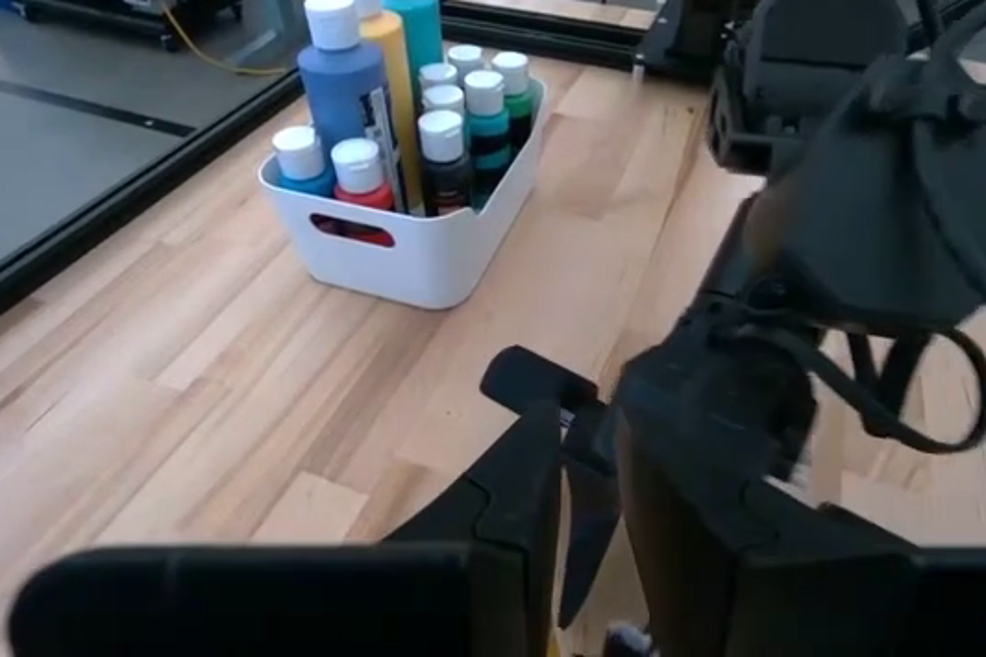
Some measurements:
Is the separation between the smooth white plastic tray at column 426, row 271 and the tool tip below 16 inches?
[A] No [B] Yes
B

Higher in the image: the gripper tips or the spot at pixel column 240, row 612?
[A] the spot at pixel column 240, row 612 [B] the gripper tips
B

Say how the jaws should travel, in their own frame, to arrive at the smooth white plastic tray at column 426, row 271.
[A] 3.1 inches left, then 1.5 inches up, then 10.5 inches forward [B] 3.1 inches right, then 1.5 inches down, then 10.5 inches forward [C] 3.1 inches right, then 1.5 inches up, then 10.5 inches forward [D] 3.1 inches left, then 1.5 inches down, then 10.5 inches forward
D

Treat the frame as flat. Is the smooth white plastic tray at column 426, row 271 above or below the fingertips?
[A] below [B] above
B

